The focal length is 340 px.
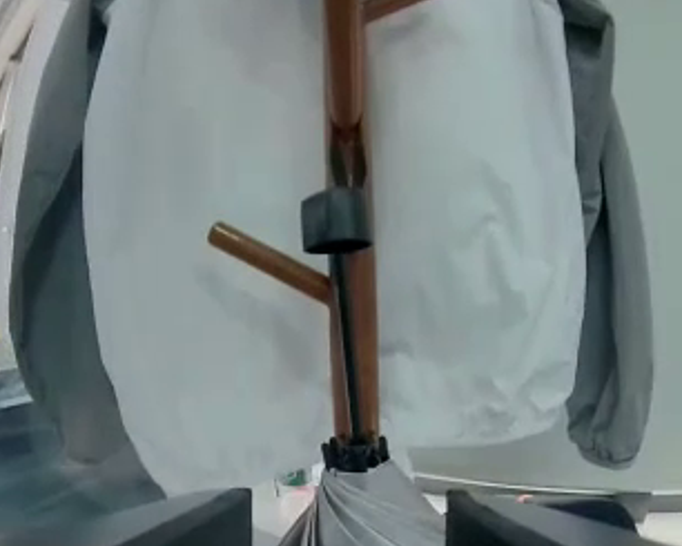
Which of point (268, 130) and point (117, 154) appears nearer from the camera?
point (117, 154)

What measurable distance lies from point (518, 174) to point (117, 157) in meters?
0.303

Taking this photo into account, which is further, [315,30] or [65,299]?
[315,30]

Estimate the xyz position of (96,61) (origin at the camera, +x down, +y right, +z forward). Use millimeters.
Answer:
(-175, -192, 219)

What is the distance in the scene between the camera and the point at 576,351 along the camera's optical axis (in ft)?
0.813

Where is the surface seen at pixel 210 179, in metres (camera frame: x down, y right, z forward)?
(-0.077, -0.104, 0.261)

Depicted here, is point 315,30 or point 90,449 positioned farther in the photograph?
point 315,30

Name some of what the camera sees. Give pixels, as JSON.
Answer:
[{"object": "wooden coat rack", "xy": [339, 90]}]

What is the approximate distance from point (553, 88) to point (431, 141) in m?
0.121

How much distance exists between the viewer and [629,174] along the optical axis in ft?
0.802

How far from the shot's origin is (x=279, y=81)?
274mm

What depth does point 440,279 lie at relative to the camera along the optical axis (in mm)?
259

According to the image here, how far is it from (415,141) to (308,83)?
0.344ft

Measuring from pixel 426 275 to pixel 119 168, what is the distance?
24.6 centimetres

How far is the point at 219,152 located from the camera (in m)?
0.264

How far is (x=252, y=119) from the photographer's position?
10.64 inches

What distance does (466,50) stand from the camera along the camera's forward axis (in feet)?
0.844

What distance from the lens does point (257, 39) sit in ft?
0.889
